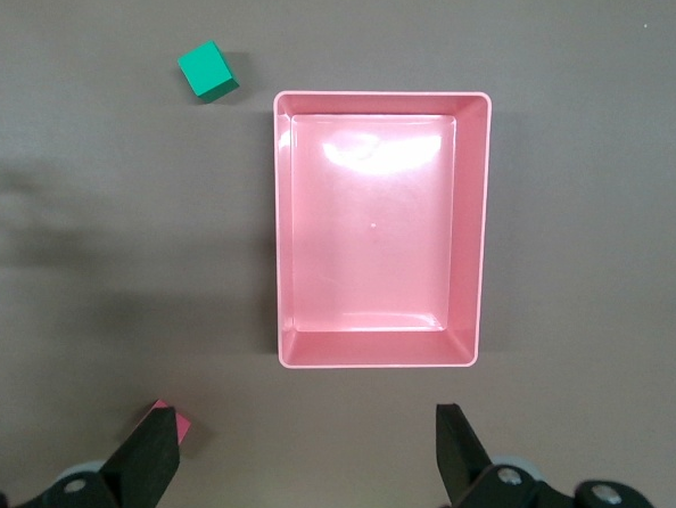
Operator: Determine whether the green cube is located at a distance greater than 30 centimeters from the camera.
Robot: Yes.
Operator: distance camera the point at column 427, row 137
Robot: Roughly 58.2 centimeters.
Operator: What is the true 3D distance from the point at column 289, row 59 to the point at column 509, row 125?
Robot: Roughly 30.1 centimeters.
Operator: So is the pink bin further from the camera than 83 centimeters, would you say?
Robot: No.
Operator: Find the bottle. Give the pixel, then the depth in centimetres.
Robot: Bottle not visible.
